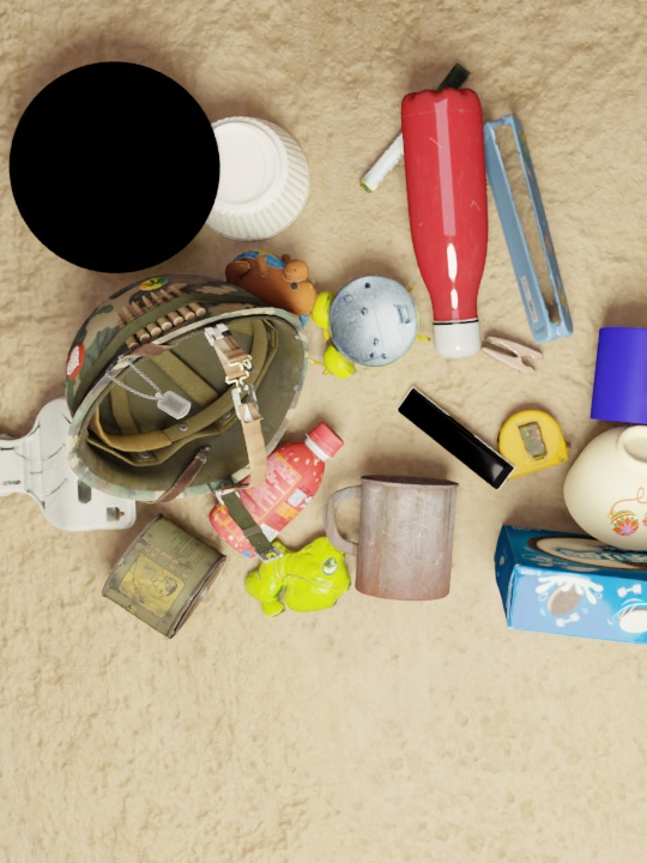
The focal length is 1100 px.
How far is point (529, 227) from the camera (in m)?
0.982
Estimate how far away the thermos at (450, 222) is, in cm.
100.3
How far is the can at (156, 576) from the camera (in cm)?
99.9
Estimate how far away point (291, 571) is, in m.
1.011
